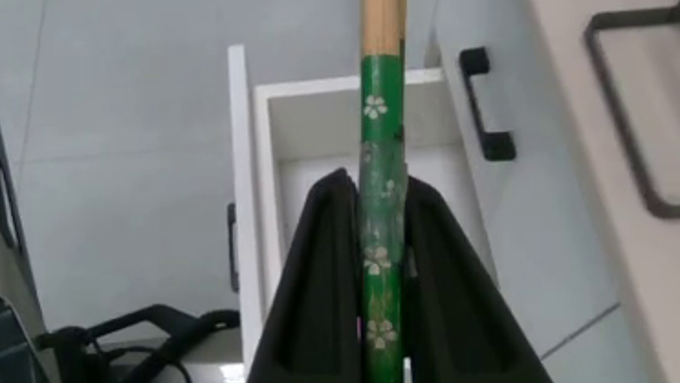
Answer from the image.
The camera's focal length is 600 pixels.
**Report the depth value at the drawer @ (308, 125).
(a) 1.201 metres (b) 0.741 metres (c) 1.948 metres (d) 0.457 metres**
(b) 0.741 metres

**how far point (605, 288) from the drawer @ (308, 125)
(a) 0.474 metres (b) 0.221 metres**
(a) 0.474 metres

**Given point (655, 279) and point (153, 242), return the one farther from the camera.
(a) point (655, 279) (b) point (153, 242)**
(b) point (153, 242)

**What's the camera depth reading for point (624, 37)?
(a) 0.630 metres (b) 0.164 metres (c) 0.084 metres (d) 0.322 metres**
(d) 0.322 metres

**From the camera, how far is point (35, 125)?
(a) 11.320 metres (b) 5.599 metres (c) 1.370 metres (d) 2.770 metres**
(c) 1.370 metres

**Quick check: how far is point (217, 275) from point (153, 242)?
(a) 0.080 metres (b) 0.159 metres**
(b) 0.159 metres

